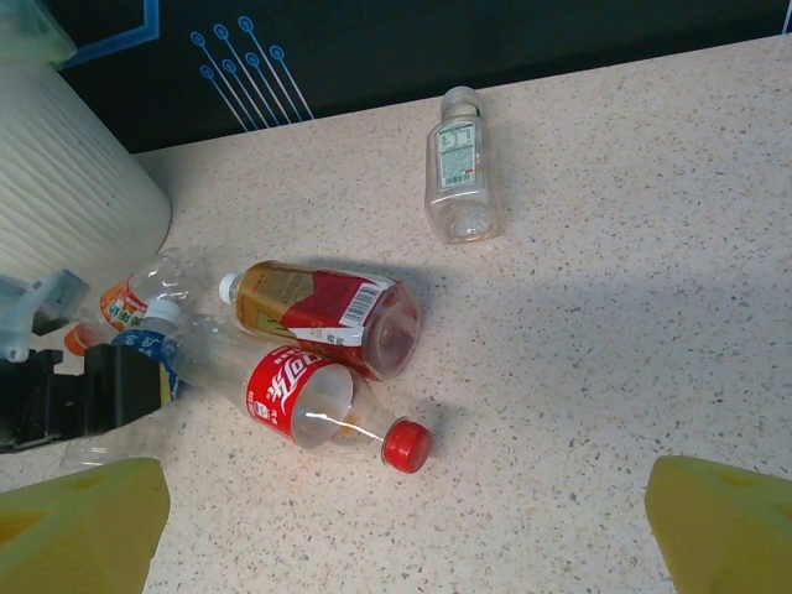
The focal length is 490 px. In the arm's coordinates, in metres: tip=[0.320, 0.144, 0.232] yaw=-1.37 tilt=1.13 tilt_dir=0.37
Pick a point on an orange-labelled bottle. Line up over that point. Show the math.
Orange-labelled bottle: pixel (125, 301)
Going straight down, the gripper lands: below the image
Offset right in the image: about -0.337 m
Offset up in the image: about 0.249 m
Image right, in the arm's axes = (cos(yaw), sin(yaw)) = (cos(-1.37), sin(-1.37)) = (0.199, -0.980)
Image up, in the arm's axes = (-sin(yaw), cos(yaw)) = (0.980, 0.199)
Move = offset right * image right + offset up * image up = -0.337 * (0.199, -0.980) + 0.249 * (0.980, 0.199) = (0.177, 0.380) m
Target = tip + move = (0.320, 0.144) + (0.177, 0.380) = (0.497, 0.524) m
Length of the move = sqrt(0.177^2 + 0.380^2) = 0.419 m
Lined up to begin with (within 0.02 m)? 0.419 >= 0.02, so no
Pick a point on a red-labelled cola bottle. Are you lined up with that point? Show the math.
Red-labelled cola bottle: pixel (303, 401)
Going straight down, the gripper lands: below the image
Offset right in the image: about -0.126 m
Offset up in the image: about 0.109 m
Image right, in the arm's axes = (cos(yaw), sin(yaw)) = (cos(-1.37), sin(-1.37)) = (0.199, -0.980)
Image up, in the arm's axes = (-sin(yaw), cos(yaw)) = (0.980, 0.199)
Move = offset right * image right + offset up * image up = -0.126 * (0.199, -0.980) + 0.109 * (0.980, 0.199) = (0.082, 0.145) m
Target = tip + move = (0.320, 0.144) + (0.082, 0.145) = (0.402, 0.289) m
Length of the move = sqrt(0.082^2 + 0.145^2) = 0.167 m
Lined up (within 0.02 m)? 0.167 >= 0.02, so no
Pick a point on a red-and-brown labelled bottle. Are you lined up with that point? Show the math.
Red-and-brown labelled bottle: pixel (328, 316)
Going straight down, the gripper lands: below the image
Offset right in the image: about -0.108 m
Offset up in the image: about 0.167 m
Image right, in the arm's axes = (cos(yaw), sin(yaw)) = (cos(-1.37), sin(-1.37)) = (0.199, -0.980)
Image up, in the arm's axes = (-sin(yaw), cos(yaw)) = (0.980, 0.199)
Move = offset right * image right + offset up * image up = -0.108 * (0.199, -0.980) + 0.167 * (0.980, 0.199) = (0.142, 0.139) m
Target = tip + move = (0.320, 0.144) + (0.142, 0.139) = (0.462, 0.283) m
Length of the move = sqrt(0.142^2 + 0.139^2) = 0.199 m
Lined up (within 0.02 m)? 0.199 >= 0.02, so no
